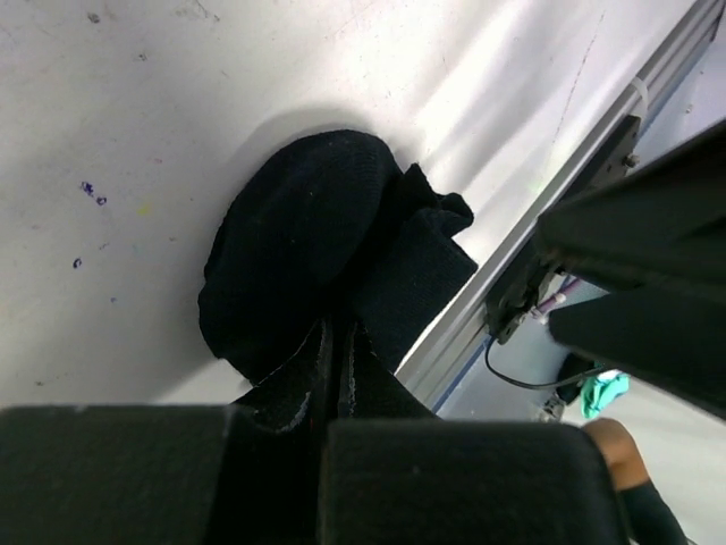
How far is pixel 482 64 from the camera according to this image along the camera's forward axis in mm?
175

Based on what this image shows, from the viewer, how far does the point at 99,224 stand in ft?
0.317

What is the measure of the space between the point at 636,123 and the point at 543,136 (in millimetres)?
146

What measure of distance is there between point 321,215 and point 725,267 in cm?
10.0

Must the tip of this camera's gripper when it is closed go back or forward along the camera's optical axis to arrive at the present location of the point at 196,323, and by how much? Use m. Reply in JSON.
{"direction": "back", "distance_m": 0.021}

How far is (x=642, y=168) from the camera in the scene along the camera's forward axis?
12.3 centimetres

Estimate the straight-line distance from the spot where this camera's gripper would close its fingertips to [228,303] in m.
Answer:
0.042

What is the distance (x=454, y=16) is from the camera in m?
0.150

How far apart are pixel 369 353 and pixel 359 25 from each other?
9.0 centimetres

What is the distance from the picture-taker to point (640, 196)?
0.121 m

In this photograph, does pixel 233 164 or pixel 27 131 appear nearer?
pixel 27 131

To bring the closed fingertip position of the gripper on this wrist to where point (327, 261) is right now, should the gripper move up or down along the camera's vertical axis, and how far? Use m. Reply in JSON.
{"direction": "up", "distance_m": 0.022}

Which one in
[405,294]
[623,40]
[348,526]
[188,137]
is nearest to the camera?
[348,526]

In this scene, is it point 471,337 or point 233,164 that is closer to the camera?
point 233,164

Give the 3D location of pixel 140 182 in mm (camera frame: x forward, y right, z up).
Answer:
(99, -50, 21)

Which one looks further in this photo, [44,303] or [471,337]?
[471,337]

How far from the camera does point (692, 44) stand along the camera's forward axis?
0.398 metres

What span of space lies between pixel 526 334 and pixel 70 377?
0.384 m

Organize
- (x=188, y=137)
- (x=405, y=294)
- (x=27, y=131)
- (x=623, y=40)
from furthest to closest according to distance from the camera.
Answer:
(x=623, y=40) > (x=405, y=294) > (x=188, y=137) > (x=27, y=131)

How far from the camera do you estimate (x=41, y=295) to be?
9.4 cm

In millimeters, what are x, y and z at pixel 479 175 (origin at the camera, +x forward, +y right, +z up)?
(214, 57, 48)

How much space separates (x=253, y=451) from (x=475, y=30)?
16.9 cm

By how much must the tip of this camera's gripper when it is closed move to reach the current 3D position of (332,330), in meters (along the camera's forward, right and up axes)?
(-0.020, -0.002, 0.002)

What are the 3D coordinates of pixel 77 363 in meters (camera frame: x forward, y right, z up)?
(0.107, -0.069, -0.022)

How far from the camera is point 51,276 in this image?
3.71 inches

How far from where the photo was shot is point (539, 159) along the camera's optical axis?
0.261 m

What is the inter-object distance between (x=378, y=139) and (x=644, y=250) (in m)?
0.082
